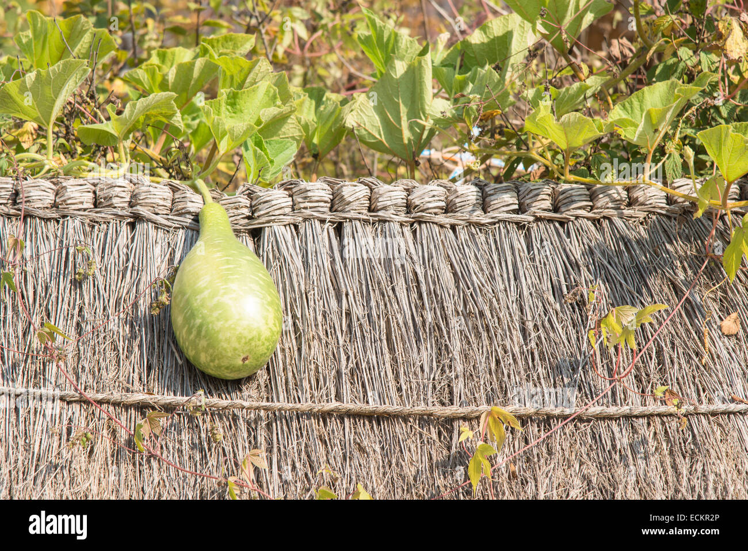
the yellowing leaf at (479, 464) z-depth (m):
1.27
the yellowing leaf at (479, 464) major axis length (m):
0.07
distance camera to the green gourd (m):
1.23
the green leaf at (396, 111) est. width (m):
0.15
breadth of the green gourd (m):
0.15
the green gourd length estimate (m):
0.27
